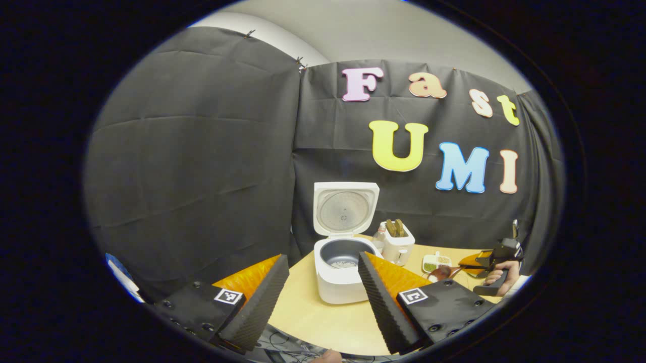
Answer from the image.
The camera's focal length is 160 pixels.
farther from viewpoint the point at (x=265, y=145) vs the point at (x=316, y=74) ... the point at (x=316, y=74)
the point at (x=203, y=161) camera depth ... 59.8 centimetres
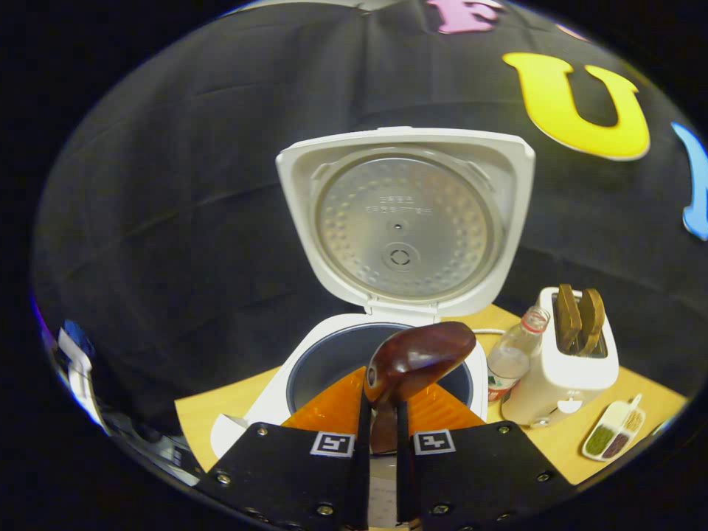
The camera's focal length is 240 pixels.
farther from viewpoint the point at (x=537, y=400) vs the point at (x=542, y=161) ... the point at (x=542, y=161)
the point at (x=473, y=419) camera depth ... 7.1 centimetres
